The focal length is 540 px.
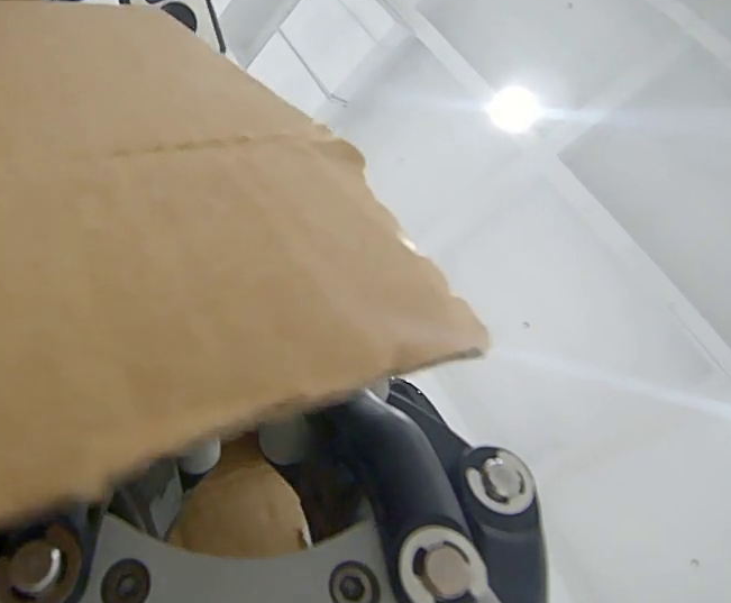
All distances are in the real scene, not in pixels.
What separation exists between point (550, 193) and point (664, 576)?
11.177 feet

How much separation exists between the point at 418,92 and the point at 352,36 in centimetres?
115.3

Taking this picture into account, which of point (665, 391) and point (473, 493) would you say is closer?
point (473, 493)

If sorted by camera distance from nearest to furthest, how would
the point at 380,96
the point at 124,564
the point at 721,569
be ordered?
the point at 124,564, the point at 721,569, the point at 380,96

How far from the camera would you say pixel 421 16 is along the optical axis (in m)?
5.819

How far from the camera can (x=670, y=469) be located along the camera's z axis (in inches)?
207.98

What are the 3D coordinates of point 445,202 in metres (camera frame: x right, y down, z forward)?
(0.838, -1.048, 5.934)

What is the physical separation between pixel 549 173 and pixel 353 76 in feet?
7.880

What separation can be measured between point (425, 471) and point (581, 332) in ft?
18.796

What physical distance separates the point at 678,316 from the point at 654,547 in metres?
1.983

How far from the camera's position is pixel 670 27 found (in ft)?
15.890

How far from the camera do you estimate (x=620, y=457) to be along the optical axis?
17.846ft

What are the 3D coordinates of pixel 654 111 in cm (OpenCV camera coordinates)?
(249.1, -165.2, 503.1)

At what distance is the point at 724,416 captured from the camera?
5.091 meters

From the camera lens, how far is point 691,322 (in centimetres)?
513.2

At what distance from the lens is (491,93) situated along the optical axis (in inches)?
221.44

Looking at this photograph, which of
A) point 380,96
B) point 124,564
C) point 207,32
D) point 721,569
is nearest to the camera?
point 124,564

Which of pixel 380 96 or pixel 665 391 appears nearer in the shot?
pixel 665 391

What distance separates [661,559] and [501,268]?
2760 mm

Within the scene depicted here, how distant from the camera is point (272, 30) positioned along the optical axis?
6727 millimetres

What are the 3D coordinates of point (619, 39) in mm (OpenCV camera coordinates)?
(2286, -2343, 5046)

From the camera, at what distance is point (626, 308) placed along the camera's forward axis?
5322 millimetres

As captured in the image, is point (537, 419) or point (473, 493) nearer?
point (473, 493)
